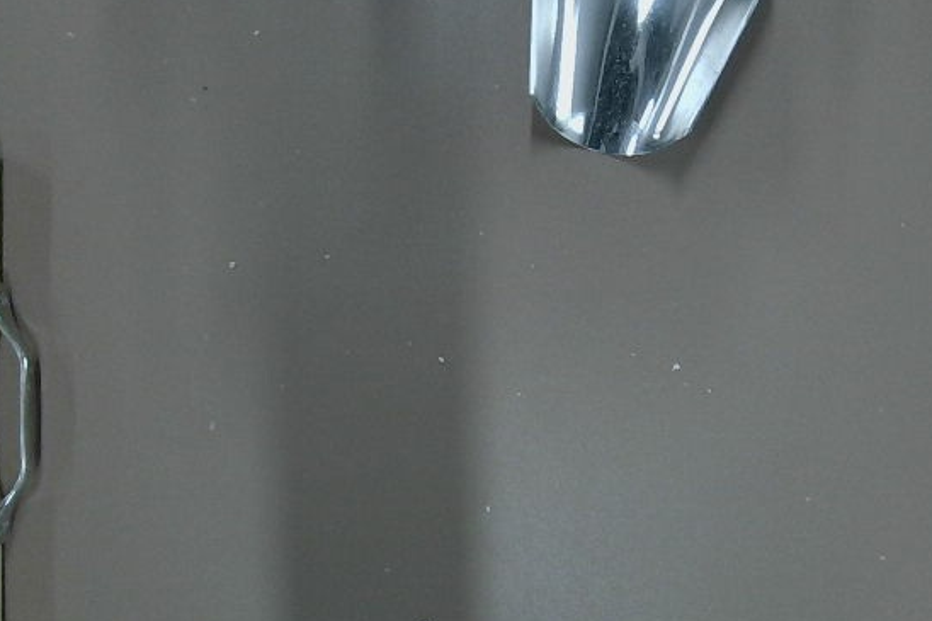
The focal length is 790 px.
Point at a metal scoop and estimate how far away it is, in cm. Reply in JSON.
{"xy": [657, 9], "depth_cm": 31.3}
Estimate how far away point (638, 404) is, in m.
0.34
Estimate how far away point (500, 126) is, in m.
0.34
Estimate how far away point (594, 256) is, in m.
0.34
